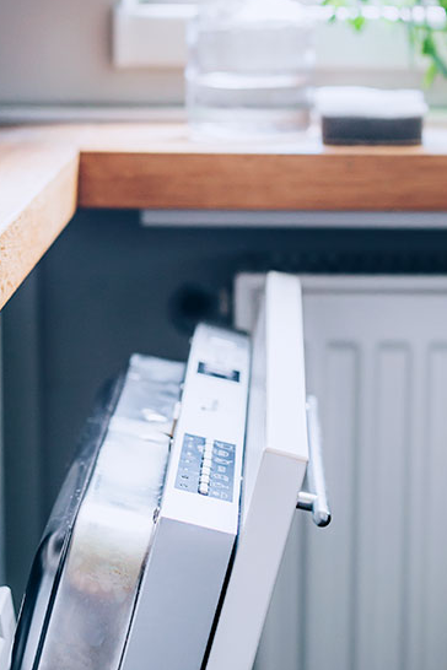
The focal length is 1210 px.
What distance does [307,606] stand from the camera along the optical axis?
3.55 ft

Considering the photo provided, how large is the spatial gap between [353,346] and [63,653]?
0.54 metres

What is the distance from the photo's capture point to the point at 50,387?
3.96 feet

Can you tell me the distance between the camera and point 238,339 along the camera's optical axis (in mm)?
881

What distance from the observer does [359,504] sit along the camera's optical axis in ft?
3.53

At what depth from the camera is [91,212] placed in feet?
3.84

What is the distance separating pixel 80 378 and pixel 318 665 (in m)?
0.36

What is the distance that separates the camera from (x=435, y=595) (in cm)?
109

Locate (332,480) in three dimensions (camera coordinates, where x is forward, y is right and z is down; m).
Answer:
(1.08, 0.10, 0.13)

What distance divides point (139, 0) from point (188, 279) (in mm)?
314

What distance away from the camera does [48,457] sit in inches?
47.8

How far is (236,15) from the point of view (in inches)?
44.1

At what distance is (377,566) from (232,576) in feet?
1.90

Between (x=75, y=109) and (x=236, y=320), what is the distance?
12.7 inches

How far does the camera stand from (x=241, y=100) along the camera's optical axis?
3.60 feet

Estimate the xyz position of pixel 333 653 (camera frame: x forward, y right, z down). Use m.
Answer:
(1.09, 0.10, 0.28)

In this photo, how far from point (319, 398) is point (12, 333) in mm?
308

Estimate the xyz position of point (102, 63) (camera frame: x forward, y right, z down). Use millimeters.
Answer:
(1210, -121, -273)
